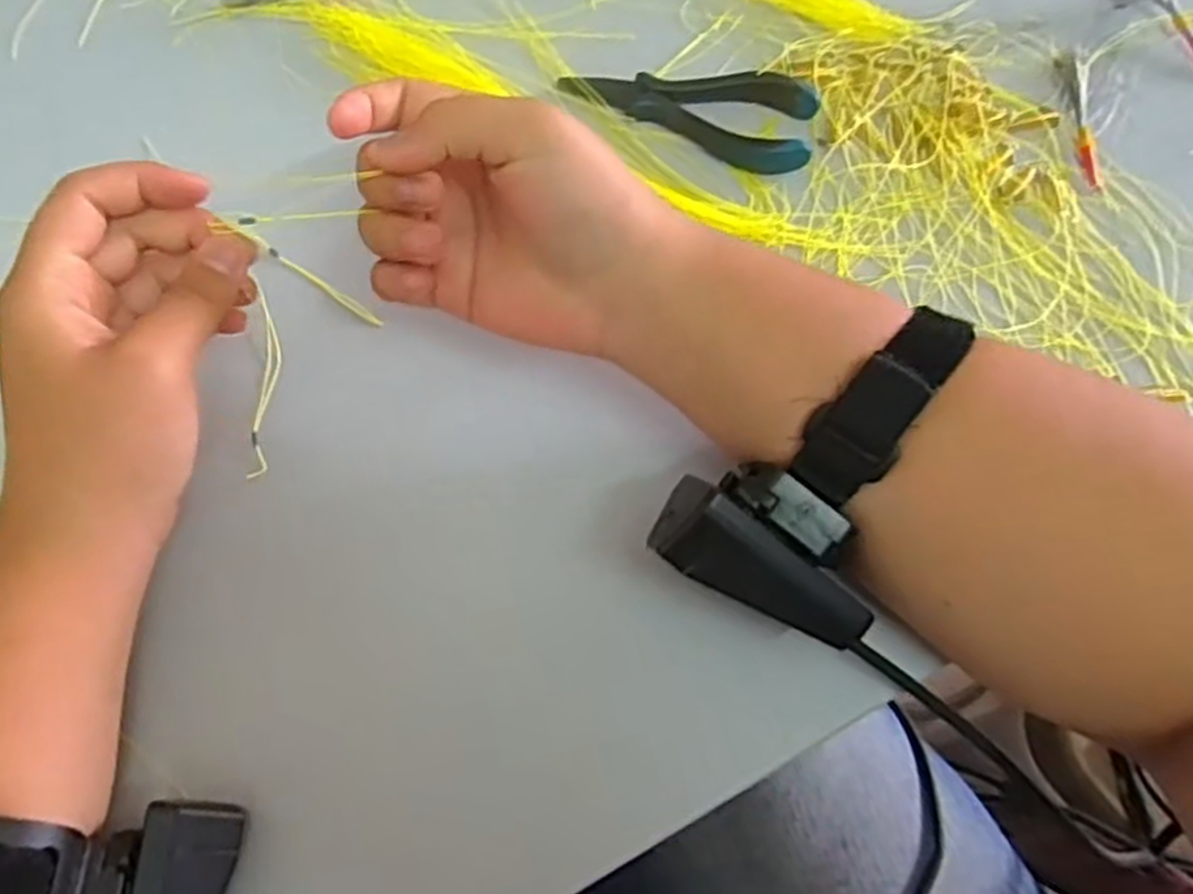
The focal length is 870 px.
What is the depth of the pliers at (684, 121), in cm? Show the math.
Edge pixels: (560, 89), (814, 89)
Physical span across the view ≈ 12.3 cm
Span in the image = 814 - 560 = 254 px
Depth = focal length * physical span / span in the image = 870 * 12.3 / 254 = 42.1 cm
